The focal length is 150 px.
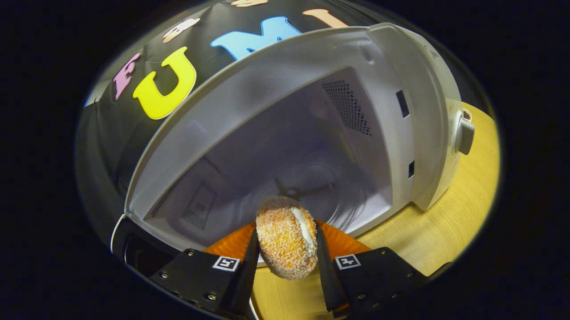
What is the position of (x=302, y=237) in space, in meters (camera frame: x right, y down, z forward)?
(0.013, 0.066, 0.099)

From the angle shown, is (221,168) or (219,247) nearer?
(219,247)

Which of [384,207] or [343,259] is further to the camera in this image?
[384,207]

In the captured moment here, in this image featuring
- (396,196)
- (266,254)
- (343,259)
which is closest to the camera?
(343,259)

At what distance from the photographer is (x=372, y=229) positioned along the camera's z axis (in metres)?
0.16

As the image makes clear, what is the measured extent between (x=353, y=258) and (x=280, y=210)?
0.246 ft

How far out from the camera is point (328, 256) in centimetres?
7.2

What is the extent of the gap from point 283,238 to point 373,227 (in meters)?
0.15

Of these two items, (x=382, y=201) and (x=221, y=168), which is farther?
(x=221, y=168)

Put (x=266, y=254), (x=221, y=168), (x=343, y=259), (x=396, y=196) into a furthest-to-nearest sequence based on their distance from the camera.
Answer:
1. (x=221, y=168)
2. (x=396, y=196)
3. (x=266, y=254)
4. (x=343, y=259)

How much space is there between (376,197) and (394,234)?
69 mm

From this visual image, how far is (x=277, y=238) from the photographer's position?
10.0cm

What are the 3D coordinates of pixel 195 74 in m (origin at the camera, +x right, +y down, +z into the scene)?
(-0.318, -0.355, 0.328)

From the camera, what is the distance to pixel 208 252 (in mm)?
71

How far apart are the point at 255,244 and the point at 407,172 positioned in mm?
162

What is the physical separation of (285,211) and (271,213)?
0.49 inches

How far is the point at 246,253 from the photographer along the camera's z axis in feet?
0.26

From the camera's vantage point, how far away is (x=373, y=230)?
15.6cm

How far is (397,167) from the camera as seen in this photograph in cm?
10.3

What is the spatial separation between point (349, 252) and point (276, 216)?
0.07 meters

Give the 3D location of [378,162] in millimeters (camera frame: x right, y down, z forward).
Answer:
(92, -2, 122)

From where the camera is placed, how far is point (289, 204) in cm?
12.4

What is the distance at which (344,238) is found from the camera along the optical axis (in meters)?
0.09
